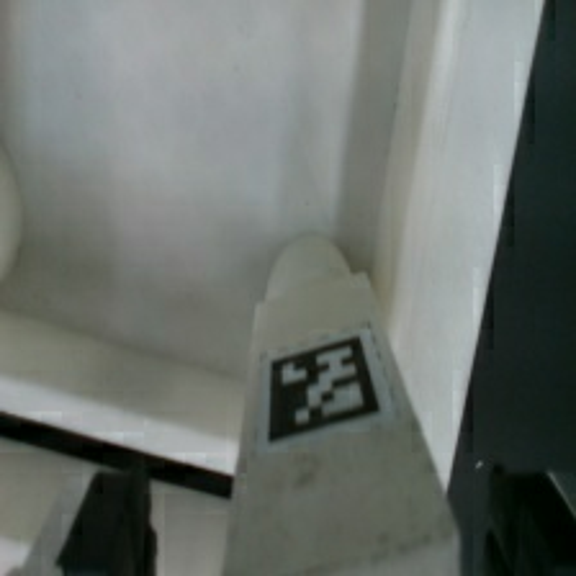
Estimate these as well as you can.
Report the depth value at the point at column 150, row 65. In centimeters, please. Round it.
Roughly 13 cm.
Find the depth of the point at column 297, row 397. In centimeters, please. Round it.
The point at column 297, row 397 sits about 8 cm away.
Looking at this photo, is the point at column 461, row 219 farther from the camera than the point at column 83, row 230? Answer yes or no.
no
Does the point at column 86, row 371 lie farther from the camera than the point at column 435, row 50? Answer yes or no.
yes
So how far away from us is the point at column 52, row 45 in this picture? In centimeters, please. Round it.
Depth: 13 cm.
If you stretched a string from the point at column 297, row 397 straight to the point at column 461, row 219, how long would it be? In centimeters, please. Round it.
Best guess: 6 cm.
